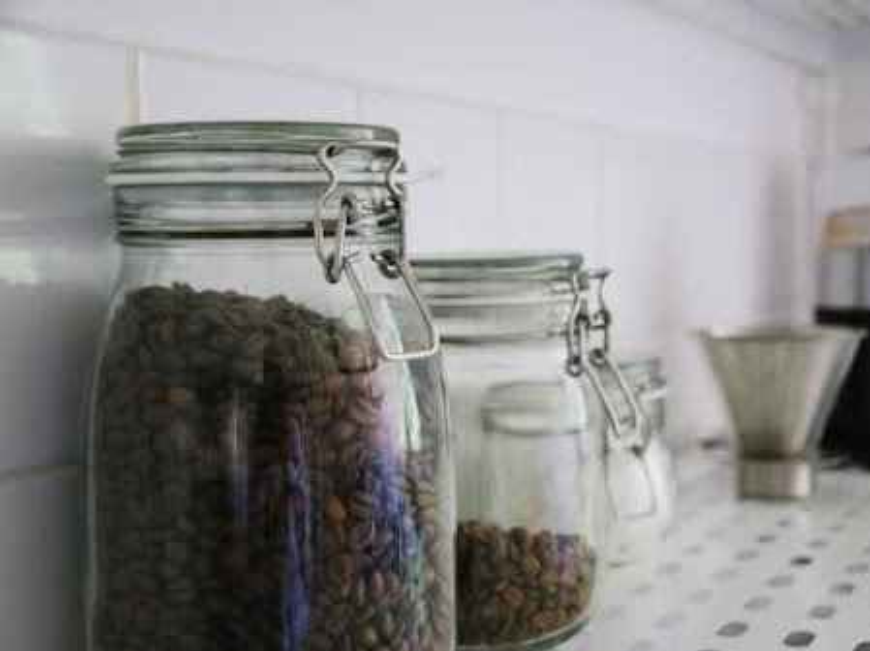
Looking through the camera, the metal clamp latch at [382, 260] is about 29.5 in away.
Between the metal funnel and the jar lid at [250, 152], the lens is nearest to the jar lid.
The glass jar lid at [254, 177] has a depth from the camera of 28.4 in.
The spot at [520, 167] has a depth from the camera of 43.1 in.
